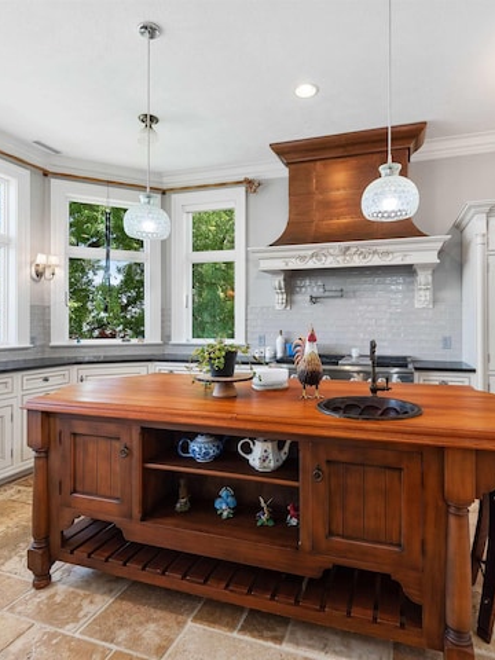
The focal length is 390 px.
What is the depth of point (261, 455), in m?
1.649
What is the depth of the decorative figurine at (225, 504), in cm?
182.7
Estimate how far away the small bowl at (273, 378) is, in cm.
202.5
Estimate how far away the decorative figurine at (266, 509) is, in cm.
174.4
